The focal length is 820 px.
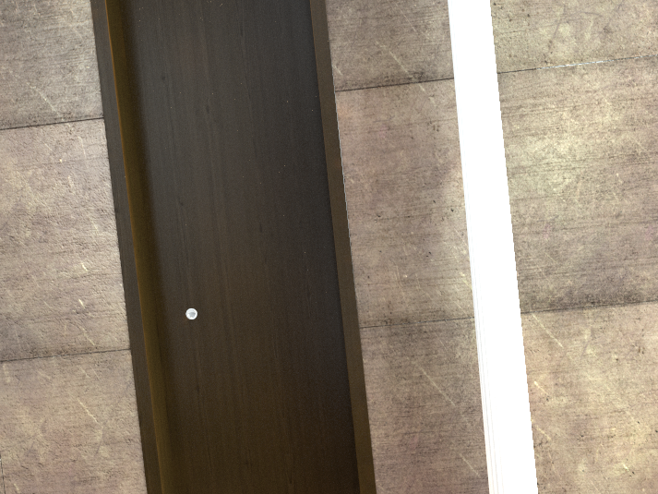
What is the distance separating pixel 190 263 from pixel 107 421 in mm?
785

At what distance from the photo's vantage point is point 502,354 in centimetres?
319

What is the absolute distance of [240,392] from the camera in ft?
12.4

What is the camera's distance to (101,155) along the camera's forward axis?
11.3 ft

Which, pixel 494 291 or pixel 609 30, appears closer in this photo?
pixel 494 291

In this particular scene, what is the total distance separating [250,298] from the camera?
3.74 metres

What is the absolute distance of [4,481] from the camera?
3.58m

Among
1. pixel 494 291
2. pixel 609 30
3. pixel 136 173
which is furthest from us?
pixel 136 173

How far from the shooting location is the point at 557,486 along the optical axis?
11.6ft

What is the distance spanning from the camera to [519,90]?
11.2 feet

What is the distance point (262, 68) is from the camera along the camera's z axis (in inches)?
144

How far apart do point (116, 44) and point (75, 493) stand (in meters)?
1.98

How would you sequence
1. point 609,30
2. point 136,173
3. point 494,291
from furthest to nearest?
point 136,173 → point 609,30 → point 494,291

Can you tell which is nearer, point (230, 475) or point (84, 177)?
point (84, 177)

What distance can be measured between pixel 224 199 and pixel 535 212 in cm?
136

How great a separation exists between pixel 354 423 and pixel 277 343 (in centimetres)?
52

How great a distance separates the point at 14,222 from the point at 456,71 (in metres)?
1.97

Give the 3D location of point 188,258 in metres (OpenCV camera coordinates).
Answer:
(-0.64, 0.05, 3.73)

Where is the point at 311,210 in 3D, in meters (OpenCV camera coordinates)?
(-0.08, -0.17, 3.70)

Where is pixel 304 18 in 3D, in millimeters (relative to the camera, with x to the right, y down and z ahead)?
(-112, -1021, 3631)

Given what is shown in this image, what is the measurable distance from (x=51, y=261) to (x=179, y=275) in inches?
22.6

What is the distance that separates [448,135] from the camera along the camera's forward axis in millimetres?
3431

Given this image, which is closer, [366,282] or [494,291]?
[494,291]
